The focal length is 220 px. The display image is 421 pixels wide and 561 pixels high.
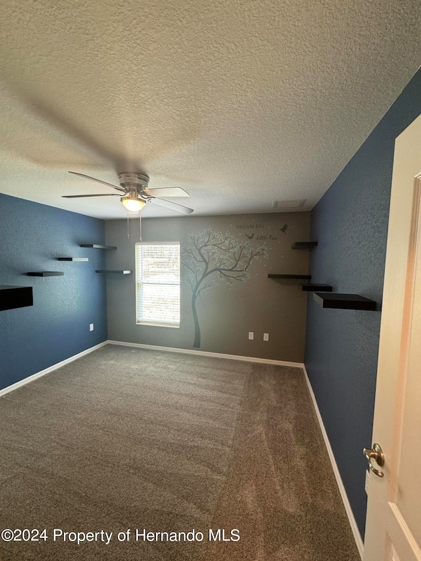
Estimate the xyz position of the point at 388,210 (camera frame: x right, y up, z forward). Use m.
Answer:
(0.90, 0.35, 1.09)

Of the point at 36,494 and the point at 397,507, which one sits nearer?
the point at 397,507

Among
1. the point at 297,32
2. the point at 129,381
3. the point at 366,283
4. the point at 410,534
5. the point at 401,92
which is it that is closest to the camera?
the point at 410,534

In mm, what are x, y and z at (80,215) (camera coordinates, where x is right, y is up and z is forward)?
(-2223, 1114, 3719)

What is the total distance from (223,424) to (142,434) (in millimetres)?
785

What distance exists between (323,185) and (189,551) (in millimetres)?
2950

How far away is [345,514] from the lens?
55.1 inches

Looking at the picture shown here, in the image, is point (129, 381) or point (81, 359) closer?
point (129, 381)

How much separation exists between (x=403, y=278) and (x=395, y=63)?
2.81 feet

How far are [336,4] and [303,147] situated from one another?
887 millimetres

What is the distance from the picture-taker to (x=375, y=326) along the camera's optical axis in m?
1.16

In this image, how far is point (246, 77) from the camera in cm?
91

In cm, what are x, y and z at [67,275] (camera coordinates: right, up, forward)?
(-233, 9, 354)

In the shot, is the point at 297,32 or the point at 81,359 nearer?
the point at 297,32

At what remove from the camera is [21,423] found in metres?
2.18

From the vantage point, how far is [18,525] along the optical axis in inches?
52.4

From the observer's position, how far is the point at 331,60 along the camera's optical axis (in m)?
0.83

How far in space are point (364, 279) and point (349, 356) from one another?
0.56m

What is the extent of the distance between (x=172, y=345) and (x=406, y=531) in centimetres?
373

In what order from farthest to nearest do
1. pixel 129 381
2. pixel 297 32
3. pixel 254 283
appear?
1. pixel 254 283
2. pixel 129 381
3. pixel 297 32

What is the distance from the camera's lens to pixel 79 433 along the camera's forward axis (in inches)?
81.0

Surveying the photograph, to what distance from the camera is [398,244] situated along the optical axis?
0.71 meters

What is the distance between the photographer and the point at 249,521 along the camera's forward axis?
1.36 metres
